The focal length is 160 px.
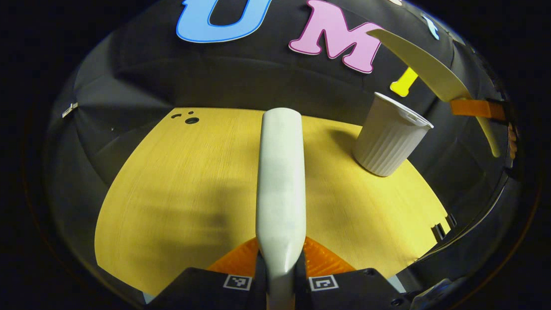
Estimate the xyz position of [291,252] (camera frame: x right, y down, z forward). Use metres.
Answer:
(0.011, 0.077, 0.092)

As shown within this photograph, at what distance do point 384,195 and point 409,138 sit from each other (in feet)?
0.70

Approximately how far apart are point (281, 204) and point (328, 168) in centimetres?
38.0

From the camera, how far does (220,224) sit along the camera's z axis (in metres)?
0.26

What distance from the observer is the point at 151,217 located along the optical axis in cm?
22.8

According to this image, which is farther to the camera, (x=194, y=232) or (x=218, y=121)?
(x=218, y=121)

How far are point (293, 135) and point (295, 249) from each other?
10.7 centimetres

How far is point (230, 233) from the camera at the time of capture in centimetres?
25.0

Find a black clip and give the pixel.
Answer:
(438, 228)

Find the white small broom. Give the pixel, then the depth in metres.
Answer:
(280, 176), 0.121 metres

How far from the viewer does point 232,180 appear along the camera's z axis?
13.99 inches

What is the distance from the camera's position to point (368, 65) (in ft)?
1.63

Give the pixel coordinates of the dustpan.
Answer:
(423, 64)

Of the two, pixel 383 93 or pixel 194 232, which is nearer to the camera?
pixel 194 232

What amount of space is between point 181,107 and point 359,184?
2.607 feet

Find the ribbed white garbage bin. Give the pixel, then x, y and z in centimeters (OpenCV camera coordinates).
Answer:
[390,139], at (34.3, -5.9, 38.3)

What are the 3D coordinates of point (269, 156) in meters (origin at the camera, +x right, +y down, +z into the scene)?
(-0.005, 0.001, 0.130)

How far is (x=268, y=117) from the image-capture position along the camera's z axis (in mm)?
153

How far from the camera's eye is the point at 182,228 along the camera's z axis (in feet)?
0.76

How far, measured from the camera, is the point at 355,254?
9.37 inches

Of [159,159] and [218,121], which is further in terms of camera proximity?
[218,121]

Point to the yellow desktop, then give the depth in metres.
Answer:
(174,191), 0.297 metres
